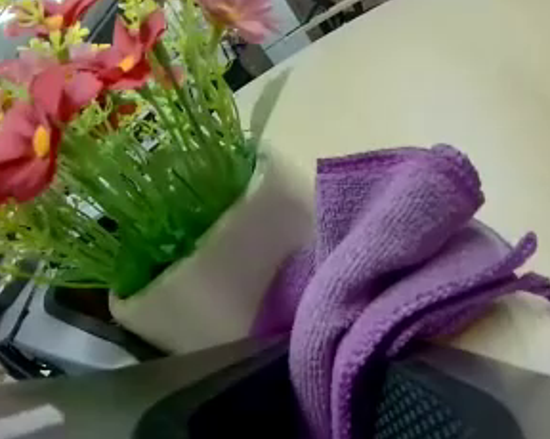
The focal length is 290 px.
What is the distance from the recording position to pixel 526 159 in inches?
4.85

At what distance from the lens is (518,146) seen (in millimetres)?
131

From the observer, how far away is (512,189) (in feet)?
0.395

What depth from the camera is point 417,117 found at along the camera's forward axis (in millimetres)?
218

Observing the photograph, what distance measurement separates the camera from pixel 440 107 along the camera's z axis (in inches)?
8.10

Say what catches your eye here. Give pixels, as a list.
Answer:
- purple cloth [386,264]

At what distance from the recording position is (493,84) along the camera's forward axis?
0.577 feet

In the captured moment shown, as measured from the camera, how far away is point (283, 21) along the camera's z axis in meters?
2.794

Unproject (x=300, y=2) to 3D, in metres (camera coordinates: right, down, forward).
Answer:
(0.223, -2.654, 2.979)

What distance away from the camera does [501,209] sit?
0.391ft

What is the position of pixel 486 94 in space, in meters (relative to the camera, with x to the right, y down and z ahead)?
(0.165, -0.099, 0.176)
